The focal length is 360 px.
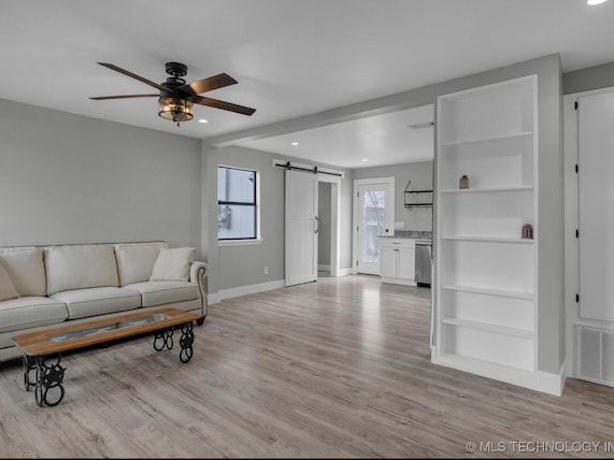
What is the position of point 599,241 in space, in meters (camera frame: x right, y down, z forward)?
(2.29, 0.09, 2.74)

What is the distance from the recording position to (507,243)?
9.65ft

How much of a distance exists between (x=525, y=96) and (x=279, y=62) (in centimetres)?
200

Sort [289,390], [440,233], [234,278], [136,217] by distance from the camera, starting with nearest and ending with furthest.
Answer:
[289,390]
[440,233]
[136,217]
[234,278]

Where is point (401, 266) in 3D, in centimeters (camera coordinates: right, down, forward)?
(187, 71, 701)

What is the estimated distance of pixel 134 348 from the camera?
354 cm

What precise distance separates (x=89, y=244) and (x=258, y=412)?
3.24m

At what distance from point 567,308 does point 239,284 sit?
14.8ft

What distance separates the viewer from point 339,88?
3358 mm

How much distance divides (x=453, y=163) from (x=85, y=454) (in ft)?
11.0

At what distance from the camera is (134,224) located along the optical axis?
189 inches

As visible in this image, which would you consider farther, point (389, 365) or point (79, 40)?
point (389, 365)

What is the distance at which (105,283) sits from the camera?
4174 millimetres

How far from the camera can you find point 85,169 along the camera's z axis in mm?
4360

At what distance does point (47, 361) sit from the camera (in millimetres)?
3294

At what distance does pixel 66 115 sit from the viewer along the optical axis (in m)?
4.20

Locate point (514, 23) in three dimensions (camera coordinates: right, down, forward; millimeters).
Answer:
(1305, -1301, 2215)

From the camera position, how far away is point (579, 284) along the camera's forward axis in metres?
2.82

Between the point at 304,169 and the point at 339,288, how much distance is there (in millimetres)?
2438

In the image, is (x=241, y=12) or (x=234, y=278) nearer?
(x=241, y=12)

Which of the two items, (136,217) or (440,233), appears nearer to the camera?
(440,233)

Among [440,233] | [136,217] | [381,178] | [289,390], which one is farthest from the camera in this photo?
[381,178]

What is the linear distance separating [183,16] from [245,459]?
2.57m
